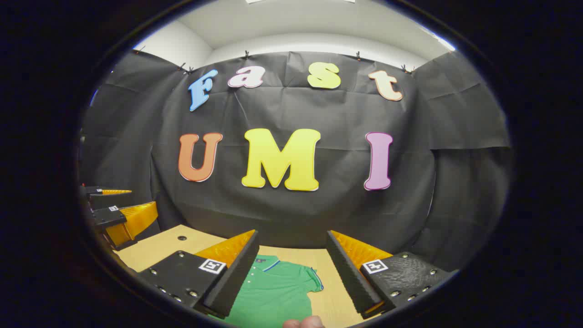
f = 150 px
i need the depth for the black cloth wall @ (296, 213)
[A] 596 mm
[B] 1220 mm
A
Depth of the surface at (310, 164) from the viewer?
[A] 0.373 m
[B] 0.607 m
B
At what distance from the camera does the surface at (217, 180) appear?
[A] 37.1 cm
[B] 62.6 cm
B
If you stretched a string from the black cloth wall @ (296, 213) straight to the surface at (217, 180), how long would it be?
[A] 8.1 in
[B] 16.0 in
B
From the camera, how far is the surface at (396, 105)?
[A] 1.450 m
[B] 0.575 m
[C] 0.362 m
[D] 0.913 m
B
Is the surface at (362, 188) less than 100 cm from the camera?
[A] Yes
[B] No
A
